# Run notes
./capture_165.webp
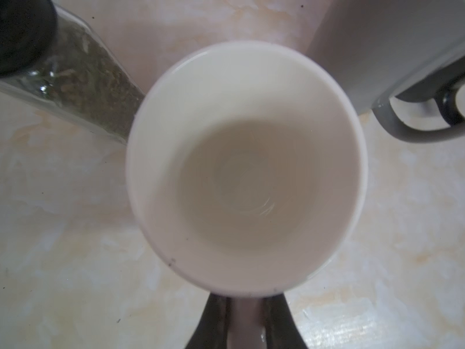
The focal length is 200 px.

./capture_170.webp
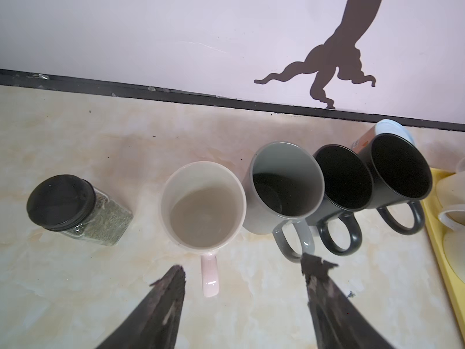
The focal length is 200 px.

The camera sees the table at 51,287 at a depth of 0.234 m.
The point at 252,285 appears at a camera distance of 0.259 m.
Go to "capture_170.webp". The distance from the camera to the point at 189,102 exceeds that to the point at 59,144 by 0.069 m.
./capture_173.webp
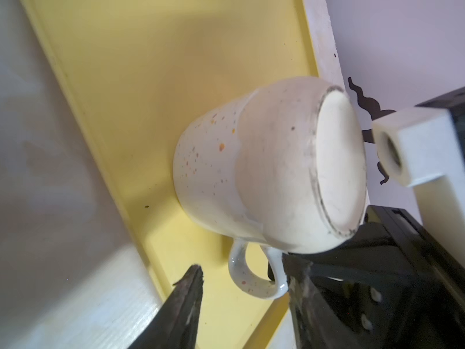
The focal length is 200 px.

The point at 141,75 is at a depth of 0.122 m.
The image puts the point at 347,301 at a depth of 0.139 m.
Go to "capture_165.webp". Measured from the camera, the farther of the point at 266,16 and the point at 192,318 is the point at 266,16.
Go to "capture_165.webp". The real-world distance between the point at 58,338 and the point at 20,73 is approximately 0.173 m.
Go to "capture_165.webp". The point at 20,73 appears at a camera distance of 0.080 m.
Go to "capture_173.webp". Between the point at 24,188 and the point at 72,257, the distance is 0.037 m.
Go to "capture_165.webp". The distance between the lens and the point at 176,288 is 0.161 m.
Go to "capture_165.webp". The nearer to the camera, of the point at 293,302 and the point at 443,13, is the point at 443,13.
